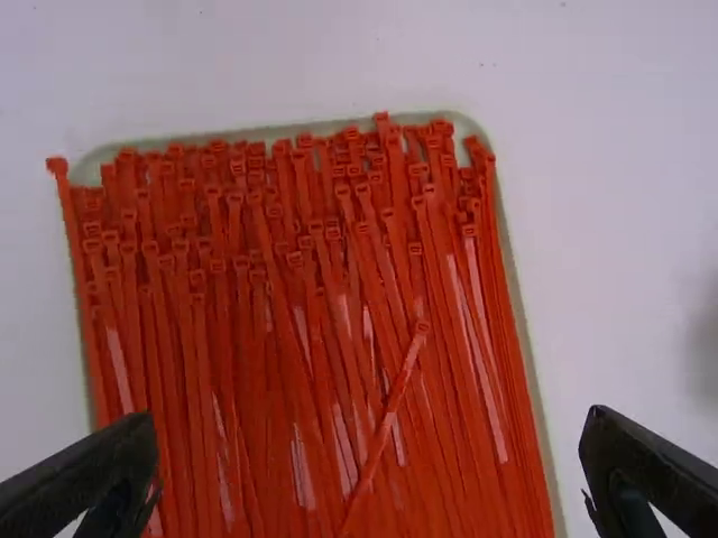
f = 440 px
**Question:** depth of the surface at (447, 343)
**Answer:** roughly 27.1 centimeters

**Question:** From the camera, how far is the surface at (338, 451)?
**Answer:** roughly 25.3 centimeters

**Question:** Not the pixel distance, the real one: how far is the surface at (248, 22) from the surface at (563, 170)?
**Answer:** roughly 23.7 centimeters

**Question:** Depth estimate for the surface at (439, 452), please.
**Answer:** roughly 26.3 centimeters

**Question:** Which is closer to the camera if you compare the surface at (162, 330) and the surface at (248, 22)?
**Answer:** the surface at (162, 330)

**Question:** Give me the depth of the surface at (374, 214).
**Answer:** roughly 26.8 centimeters

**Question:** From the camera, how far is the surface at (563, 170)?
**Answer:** roughly 30.7 centimeters

